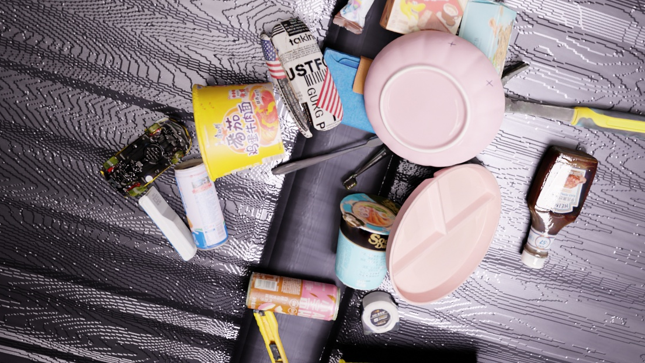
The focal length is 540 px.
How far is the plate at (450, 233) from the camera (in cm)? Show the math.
Opposite edges: (485, 168), (400, 296)
Actual span ≈ 22.8 cm
Span in the image = √((485 - 400)² + (296 - 168)²) = 154 px
Depth = focal length · actual span / span in the image = 540 · 22.8 / 154 = 79.9 cm
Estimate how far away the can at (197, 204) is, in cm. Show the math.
Opposite edges: (188, 160), (214, 248)
Actual span ≈ 14.1 cm
Span in the image = √((214 - 188)² + (248 - 160)²) = 92 px
Depth = focal length · actual span / span in the image = 540 · 14.1 / 92 = 82.8 cm
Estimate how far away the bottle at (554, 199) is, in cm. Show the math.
Opposite edges: (574, 149), (527, 266)
Actual span ≈ 19.8 cm
Span in the image = √((574 - 527)² + (266 - 149)²) = 126 px
Depth = focal length · actual span / span in the image = 540 · 19.8 / 126 = 84.9 cm
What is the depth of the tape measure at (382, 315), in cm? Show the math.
Opposite edges: (379, 290), (379, 333)
Actual span ≈ 7.2 cm
Span in the image = 333 - 290 = 43 px
Depth = focal length · actual span / span in the image = 540 · 7.2 / 43 = 90.4 cm
